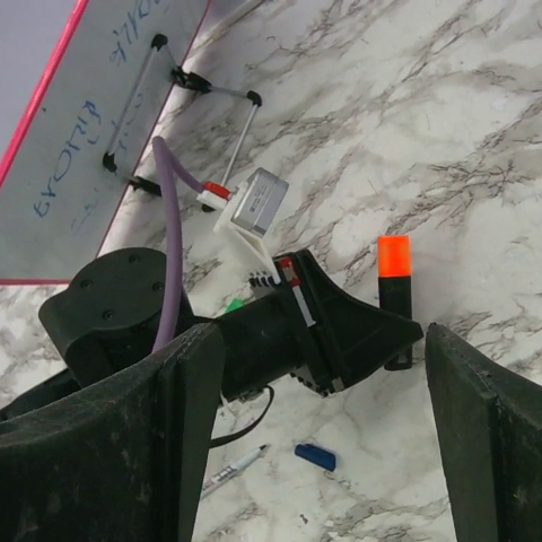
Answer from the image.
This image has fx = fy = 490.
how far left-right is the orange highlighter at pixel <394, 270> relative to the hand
0.048 m right or so.
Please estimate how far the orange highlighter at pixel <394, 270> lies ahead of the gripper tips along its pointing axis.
Roughly 0.164 m.
